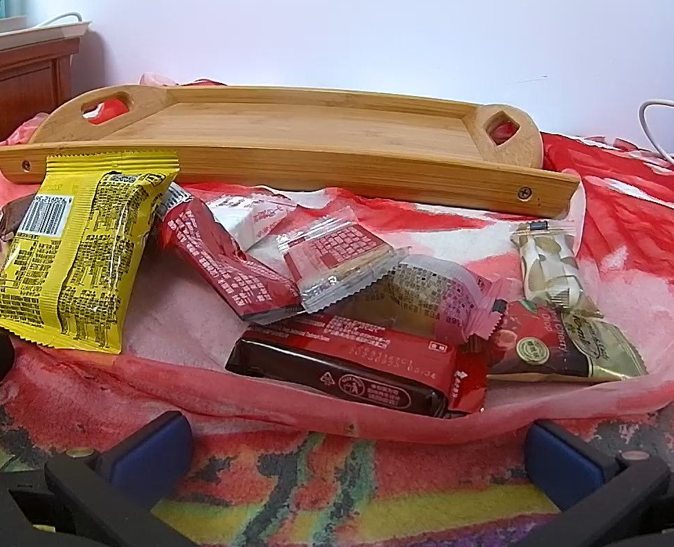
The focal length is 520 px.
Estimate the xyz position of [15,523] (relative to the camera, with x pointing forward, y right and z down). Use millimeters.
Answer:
(58, -48, 36)

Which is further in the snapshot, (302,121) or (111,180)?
(302,121)

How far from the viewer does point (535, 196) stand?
0.898 feet

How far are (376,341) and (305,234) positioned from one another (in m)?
0.077

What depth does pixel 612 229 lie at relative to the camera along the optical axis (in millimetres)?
268

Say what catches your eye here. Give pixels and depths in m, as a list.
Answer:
- dark red bar (355, 371): 0.154 m

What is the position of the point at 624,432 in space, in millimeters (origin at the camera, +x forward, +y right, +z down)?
(146, 95, 52)

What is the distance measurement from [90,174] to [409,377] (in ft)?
0.500

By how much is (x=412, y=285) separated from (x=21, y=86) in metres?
0.630

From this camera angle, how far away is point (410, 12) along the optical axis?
0.649 metres

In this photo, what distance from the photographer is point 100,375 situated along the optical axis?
0.162 meters

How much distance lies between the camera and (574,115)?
26.64 inches

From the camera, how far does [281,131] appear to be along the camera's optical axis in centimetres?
39.7

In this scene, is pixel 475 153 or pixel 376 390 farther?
pixel 475 153

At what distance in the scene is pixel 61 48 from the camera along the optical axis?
1.998 ft

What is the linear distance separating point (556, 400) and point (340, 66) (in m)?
0.648

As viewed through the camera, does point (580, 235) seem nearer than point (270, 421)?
No

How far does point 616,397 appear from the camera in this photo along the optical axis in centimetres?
15.1
